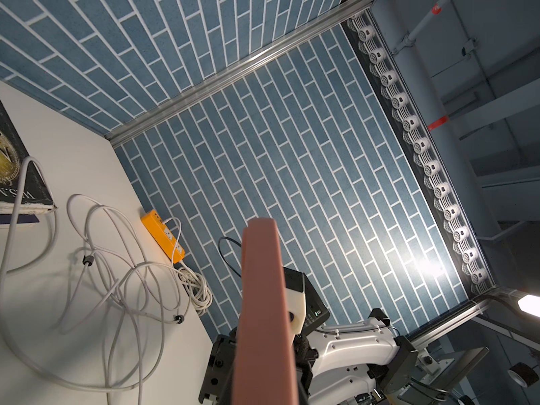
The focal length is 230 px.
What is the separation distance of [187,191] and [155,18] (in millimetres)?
389

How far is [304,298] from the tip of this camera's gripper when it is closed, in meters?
0.094

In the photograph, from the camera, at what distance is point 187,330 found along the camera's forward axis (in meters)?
0.541

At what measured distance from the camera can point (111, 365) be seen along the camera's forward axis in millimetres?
289

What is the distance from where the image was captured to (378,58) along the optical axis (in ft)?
2.419

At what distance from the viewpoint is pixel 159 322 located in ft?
1.447

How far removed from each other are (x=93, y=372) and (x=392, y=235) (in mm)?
783

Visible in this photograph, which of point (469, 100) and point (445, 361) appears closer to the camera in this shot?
point (445, 361)

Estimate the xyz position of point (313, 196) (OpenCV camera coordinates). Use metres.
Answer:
(0.134, -0.013, 0.721)

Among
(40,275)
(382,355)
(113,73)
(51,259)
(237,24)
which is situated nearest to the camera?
(40,275)

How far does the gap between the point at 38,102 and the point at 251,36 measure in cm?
50.6

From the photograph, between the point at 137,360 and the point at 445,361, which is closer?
the point at 137,360

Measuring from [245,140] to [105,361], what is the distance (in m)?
0.582

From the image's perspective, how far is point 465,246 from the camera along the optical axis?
2.474 ft

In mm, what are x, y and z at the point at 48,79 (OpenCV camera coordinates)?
(-420, -218, 428)

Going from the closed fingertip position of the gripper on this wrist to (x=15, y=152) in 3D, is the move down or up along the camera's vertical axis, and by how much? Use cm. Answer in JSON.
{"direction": "up", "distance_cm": 11.8}

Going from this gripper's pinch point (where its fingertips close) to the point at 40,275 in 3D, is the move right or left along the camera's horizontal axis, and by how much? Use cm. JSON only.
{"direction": "left", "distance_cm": 27.9}

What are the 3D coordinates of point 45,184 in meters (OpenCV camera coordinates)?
(-0.314, -0.024, 0.306)

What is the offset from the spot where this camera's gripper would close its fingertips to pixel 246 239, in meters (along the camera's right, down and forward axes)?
(-0.005, -0.043, -0.008)

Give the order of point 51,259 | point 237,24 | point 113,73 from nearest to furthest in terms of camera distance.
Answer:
1. point 51,259
2. point 113,73
3. point 237,24

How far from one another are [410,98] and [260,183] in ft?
1.746

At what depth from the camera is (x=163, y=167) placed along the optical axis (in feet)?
2.252

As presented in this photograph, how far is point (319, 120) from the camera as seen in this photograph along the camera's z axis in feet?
2.374

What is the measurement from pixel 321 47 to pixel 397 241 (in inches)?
24.37

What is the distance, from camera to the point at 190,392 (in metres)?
0.432

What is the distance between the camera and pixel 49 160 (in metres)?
0.375

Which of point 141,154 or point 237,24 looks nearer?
point 237,24
